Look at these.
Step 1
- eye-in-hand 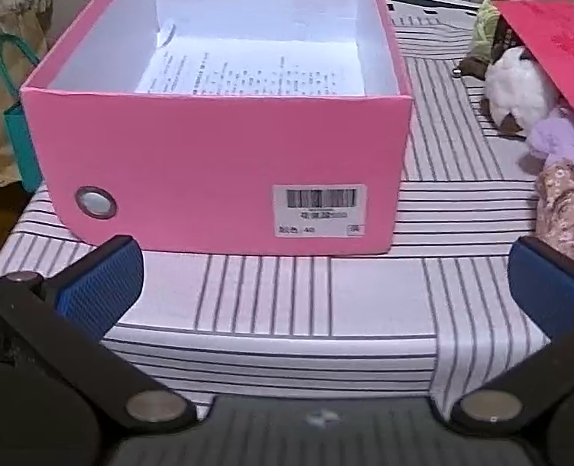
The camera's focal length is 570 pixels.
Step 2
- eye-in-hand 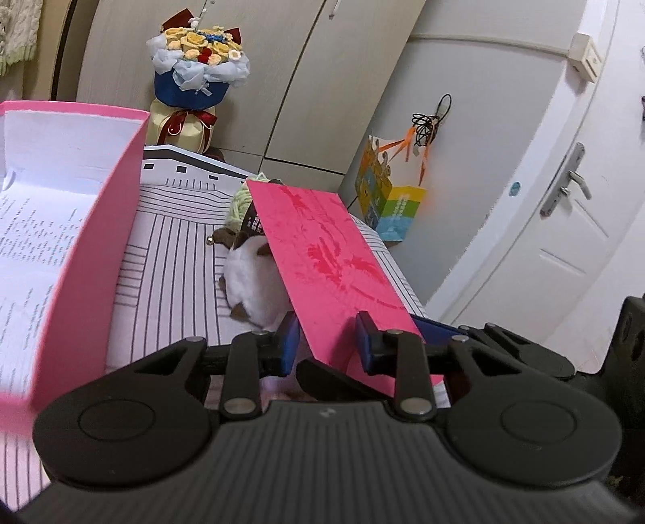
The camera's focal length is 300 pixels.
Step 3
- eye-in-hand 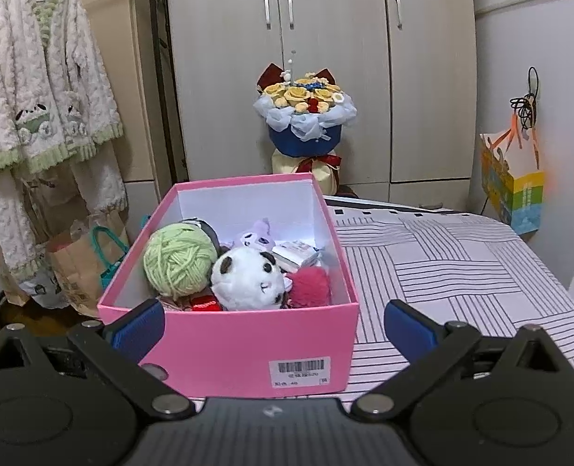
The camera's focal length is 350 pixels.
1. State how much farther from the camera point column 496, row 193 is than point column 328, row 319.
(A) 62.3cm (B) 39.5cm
A
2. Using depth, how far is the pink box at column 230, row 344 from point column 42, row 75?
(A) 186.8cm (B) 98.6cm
B
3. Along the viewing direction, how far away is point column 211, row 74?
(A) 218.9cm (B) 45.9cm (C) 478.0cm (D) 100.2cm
D
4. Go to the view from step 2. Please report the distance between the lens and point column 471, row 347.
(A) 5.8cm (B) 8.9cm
B
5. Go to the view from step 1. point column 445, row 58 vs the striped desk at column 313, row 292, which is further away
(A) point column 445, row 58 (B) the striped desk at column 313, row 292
A
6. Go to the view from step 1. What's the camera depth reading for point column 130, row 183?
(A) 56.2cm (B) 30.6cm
B
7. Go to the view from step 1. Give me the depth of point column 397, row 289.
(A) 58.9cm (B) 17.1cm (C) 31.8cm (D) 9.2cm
C
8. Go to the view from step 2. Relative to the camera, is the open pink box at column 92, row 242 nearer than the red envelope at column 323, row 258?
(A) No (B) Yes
B
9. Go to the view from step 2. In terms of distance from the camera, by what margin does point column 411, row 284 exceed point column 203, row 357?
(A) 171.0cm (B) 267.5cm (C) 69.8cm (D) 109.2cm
C
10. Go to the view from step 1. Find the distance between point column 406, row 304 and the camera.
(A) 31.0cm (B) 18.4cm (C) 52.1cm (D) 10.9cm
A
